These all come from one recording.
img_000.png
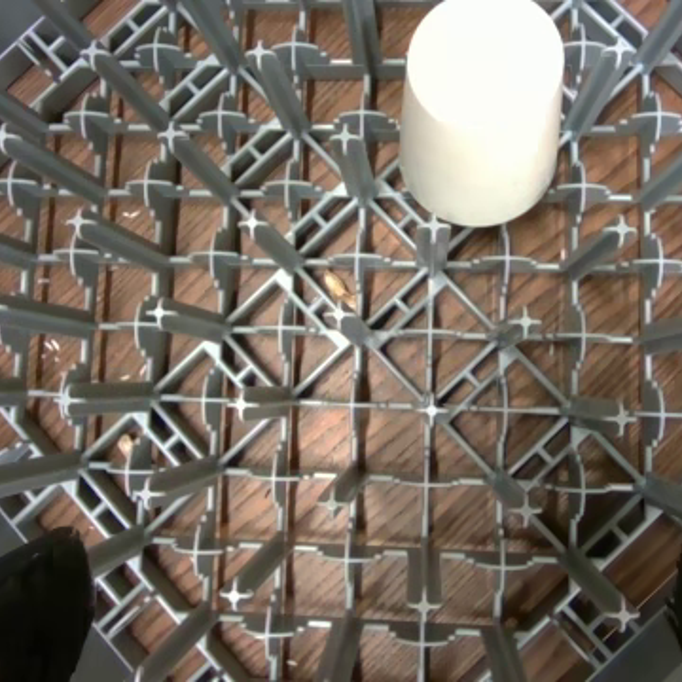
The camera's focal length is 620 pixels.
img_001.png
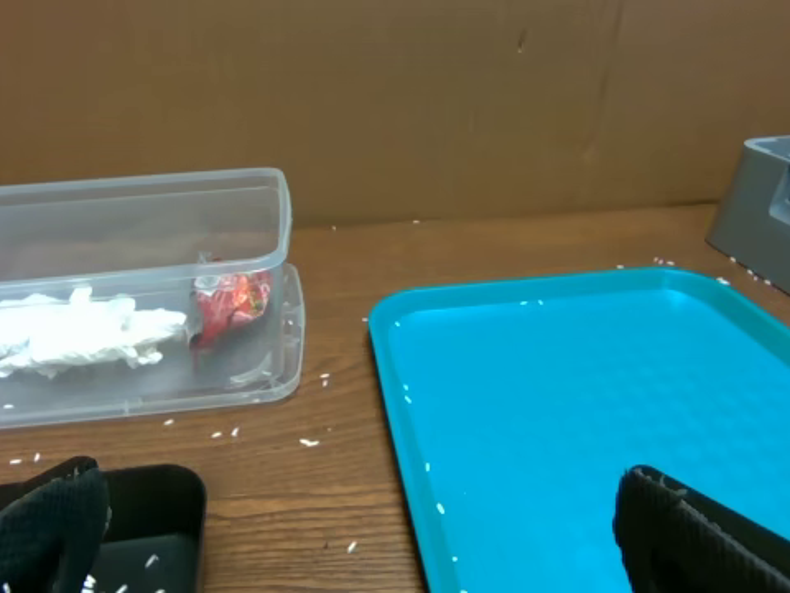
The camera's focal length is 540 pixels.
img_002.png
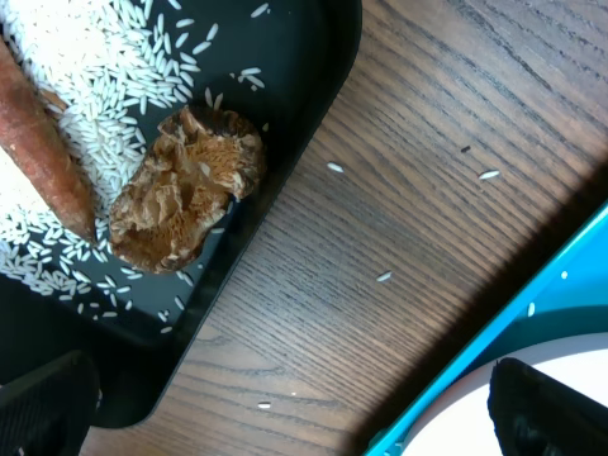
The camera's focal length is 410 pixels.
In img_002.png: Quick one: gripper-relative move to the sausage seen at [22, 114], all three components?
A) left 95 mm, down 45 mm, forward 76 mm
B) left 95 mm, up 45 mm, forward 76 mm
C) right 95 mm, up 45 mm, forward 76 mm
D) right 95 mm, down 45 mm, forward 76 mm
B
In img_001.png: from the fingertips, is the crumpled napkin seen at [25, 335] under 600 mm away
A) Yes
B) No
A
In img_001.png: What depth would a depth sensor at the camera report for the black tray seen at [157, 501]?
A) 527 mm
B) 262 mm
B
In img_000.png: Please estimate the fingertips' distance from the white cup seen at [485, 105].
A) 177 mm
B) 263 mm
A
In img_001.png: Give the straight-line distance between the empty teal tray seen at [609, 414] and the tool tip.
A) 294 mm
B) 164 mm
A
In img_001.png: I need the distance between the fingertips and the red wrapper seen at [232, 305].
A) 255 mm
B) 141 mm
A
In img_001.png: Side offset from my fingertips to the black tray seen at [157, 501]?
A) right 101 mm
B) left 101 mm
B
